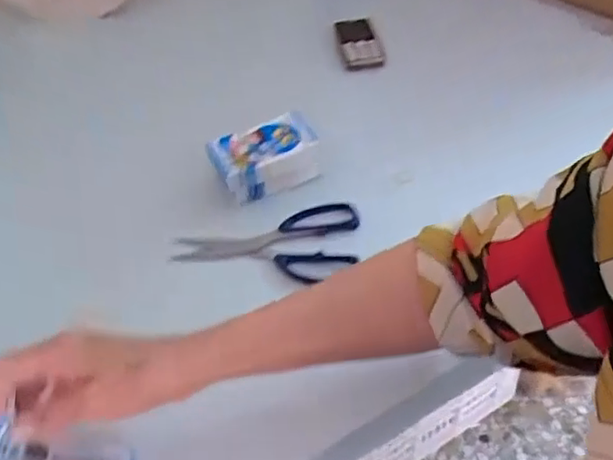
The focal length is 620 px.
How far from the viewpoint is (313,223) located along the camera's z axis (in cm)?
61.9

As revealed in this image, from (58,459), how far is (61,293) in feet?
4.626

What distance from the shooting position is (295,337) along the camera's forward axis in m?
0.411

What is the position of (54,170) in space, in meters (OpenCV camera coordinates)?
(-0.576, -0.135, 1.411)

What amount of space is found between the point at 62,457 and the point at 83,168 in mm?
1104

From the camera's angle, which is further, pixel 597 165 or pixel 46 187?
pixel 46 187

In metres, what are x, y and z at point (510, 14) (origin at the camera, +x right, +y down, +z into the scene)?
(0.319, -0.338, 0.988)

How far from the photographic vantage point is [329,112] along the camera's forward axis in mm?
1451

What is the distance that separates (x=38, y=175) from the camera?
1.418 meters

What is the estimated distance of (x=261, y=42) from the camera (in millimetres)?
1178

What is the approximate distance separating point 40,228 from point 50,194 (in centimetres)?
12.2

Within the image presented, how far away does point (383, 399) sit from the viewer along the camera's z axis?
46.8 cm

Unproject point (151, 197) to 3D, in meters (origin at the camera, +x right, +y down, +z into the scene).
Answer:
(-0.385, -0.082, 1.545)

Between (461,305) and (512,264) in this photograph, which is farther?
(461,305)

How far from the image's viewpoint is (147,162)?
4.716 feet

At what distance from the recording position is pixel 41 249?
1.592 meters

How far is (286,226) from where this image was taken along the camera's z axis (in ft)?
2.056

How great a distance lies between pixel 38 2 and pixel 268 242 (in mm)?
815

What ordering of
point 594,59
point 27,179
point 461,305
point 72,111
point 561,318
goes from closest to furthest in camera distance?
point 561,318 → point 461,305 → point 594,59 → point 72,111 → point 27,179

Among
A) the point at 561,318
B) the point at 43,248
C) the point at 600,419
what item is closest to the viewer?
the point at 600,419

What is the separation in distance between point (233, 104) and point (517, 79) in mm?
591

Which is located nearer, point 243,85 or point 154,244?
point 243,85

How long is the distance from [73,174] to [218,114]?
0.371m
